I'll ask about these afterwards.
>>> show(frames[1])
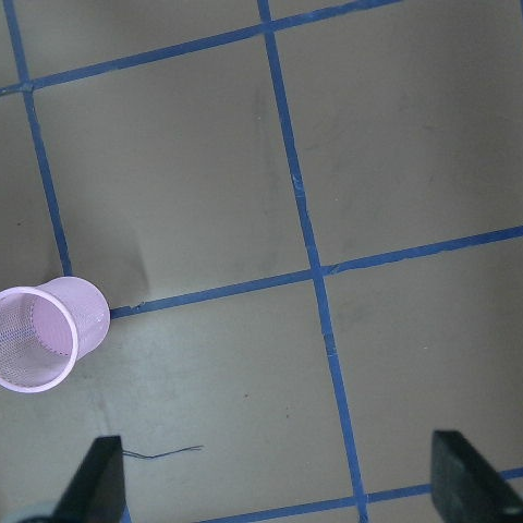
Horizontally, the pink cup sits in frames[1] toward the left.
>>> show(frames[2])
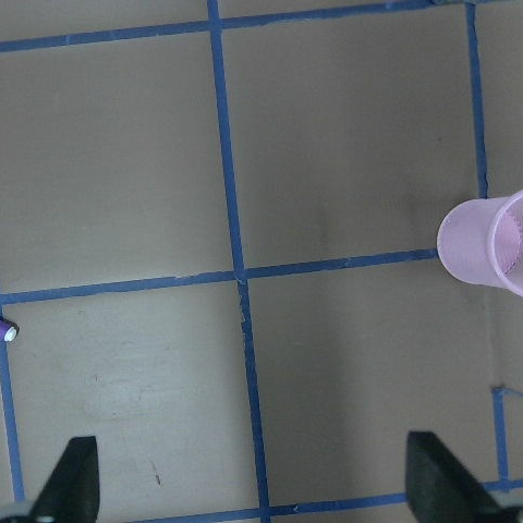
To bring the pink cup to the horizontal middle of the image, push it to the left.
